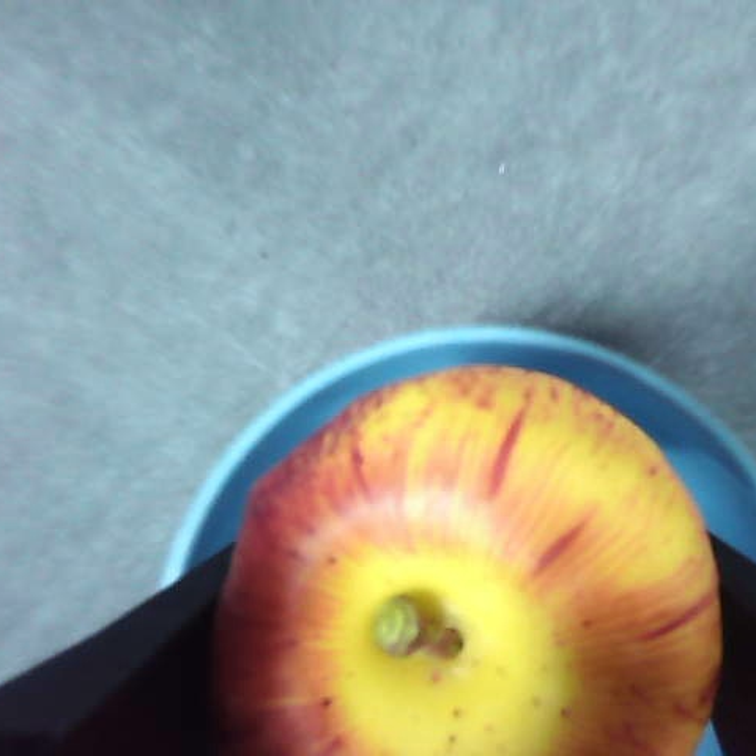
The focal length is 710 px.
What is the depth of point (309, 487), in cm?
8.4
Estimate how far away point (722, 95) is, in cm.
19.4
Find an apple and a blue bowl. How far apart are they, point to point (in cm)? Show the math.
Apple: at (474, 570), depth ≈ 8.0 cm
Blue bowl: at (744, 507), depth ≈ 13.1 cm
Offset across the image ≈ 5.0 cm
Depth offset = 13.1 − 8.0 = 5.1 cm
Distance = √(offset across the image² + depth offset²) = √(5.0² + 5.1²) = 7.1 cm
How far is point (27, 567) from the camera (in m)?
0.20
